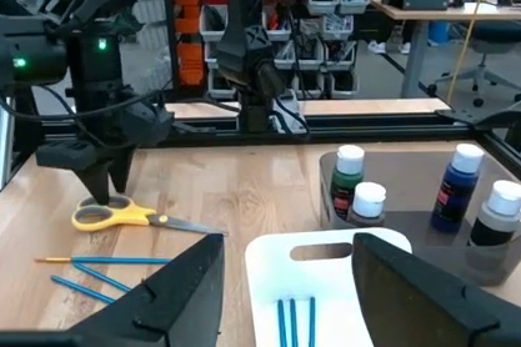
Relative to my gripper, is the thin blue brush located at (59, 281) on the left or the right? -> left
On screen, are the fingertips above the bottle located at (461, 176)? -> no
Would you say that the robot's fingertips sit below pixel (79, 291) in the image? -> no
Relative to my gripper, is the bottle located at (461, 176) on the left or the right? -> right
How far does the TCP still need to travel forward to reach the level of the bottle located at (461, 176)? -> 311 mm
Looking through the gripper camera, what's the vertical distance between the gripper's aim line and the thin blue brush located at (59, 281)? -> 185 mm down
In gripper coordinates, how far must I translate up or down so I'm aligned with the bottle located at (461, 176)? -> 94 mm down
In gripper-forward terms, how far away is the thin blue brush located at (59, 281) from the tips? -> 248 mm
